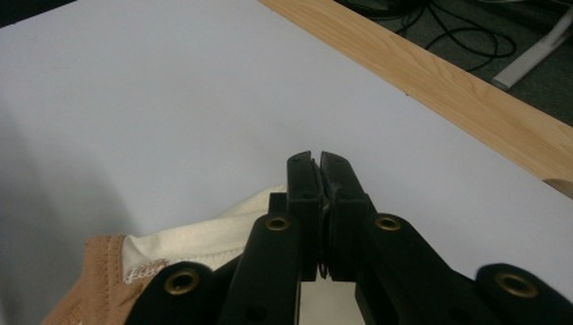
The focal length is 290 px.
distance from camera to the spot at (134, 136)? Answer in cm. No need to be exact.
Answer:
26
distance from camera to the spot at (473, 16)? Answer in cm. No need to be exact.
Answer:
138
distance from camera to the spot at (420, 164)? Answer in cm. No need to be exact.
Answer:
23
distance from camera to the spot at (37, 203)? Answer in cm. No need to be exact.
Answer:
22
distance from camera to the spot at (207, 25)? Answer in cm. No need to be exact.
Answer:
35
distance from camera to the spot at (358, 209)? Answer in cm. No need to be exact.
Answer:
8
